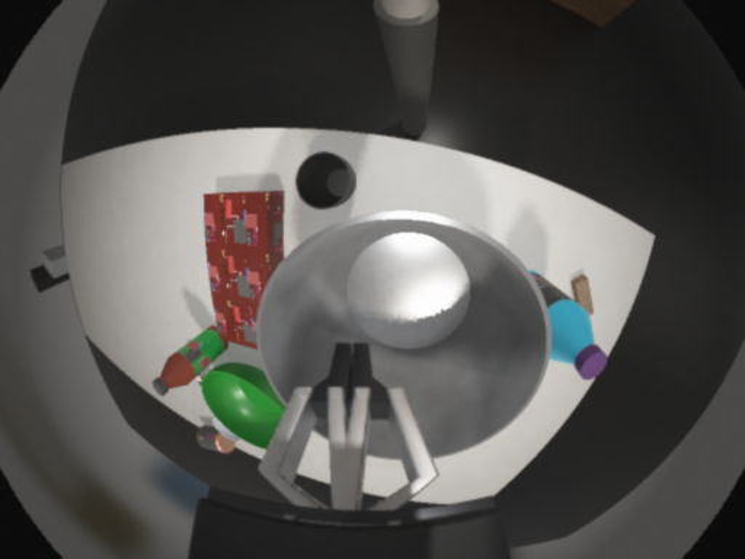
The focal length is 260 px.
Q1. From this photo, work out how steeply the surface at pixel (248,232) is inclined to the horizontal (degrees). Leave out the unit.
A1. 0

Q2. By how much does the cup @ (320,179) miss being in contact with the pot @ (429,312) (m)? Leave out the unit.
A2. 0.033

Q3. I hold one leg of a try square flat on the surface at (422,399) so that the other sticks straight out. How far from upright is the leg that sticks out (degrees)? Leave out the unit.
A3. 79

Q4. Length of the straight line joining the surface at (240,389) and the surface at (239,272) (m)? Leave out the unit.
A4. 0.312

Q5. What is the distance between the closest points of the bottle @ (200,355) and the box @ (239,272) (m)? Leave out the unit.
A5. 0.036

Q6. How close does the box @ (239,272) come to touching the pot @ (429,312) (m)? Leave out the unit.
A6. 0.079

